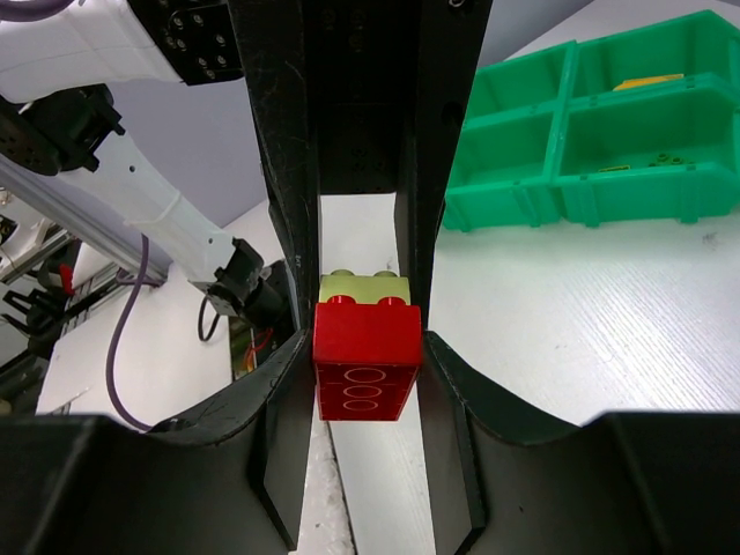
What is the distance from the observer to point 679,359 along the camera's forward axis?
0.392 metres

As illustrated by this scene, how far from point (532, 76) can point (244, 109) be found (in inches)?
17.58

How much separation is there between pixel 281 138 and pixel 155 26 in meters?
0.159

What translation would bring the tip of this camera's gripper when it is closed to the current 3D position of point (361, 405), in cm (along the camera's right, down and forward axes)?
(-0.2, 2.6, 1.6)

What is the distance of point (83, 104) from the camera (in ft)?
1.300

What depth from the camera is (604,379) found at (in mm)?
412

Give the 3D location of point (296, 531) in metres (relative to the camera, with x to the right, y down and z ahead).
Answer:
(-0.017, 0.063, 0.112)

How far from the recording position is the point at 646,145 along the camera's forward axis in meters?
0.513

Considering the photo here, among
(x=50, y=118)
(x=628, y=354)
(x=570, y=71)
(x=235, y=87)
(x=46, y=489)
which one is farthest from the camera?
(x=235, y=87)

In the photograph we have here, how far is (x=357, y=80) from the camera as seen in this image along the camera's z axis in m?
0.164

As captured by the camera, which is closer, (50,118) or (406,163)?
(406,163)

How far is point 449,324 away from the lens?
526 mm

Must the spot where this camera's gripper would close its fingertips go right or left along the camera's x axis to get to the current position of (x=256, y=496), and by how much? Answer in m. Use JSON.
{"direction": "left", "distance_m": 0.018}

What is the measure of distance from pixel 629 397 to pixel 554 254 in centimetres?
17.5

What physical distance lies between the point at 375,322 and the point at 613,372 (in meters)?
0.362

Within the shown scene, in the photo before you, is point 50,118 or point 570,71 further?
point 570,71

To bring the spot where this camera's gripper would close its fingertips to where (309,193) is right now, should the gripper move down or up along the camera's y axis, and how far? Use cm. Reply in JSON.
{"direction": "up", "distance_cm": 4.8}

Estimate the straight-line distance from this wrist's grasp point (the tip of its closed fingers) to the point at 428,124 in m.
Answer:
0.075

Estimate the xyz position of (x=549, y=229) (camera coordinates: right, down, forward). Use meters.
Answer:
(0.216, -0.054, 0.533)

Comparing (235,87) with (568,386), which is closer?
(568,386)

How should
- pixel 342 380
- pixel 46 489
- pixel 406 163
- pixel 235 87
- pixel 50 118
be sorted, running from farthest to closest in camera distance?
pixel 235 87 > pixel 50 118 > pixel 406 163 > pixel 342 380 > pixel 46 489

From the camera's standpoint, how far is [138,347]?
81.6 cm

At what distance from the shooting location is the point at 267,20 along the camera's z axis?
0.442 ft

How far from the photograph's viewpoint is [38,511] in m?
0.031

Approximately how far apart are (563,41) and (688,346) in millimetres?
545

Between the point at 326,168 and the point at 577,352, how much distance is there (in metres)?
0.351

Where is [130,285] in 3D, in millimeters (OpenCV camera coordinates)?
(-504, 20, 967)
